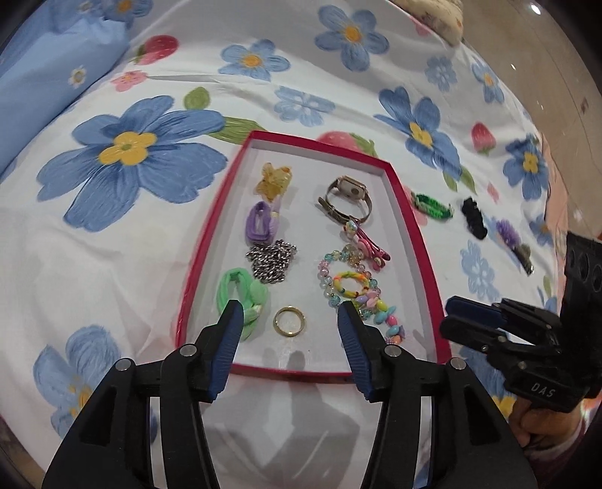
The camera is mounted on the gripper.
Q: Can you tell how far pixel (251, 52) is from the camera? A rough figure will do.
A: It's roughly 14 inches from the lens.
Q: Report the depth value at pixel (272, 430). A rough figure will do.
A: Roughly 4 inches.
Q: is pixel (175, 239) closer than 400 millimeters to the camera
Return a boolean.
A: true
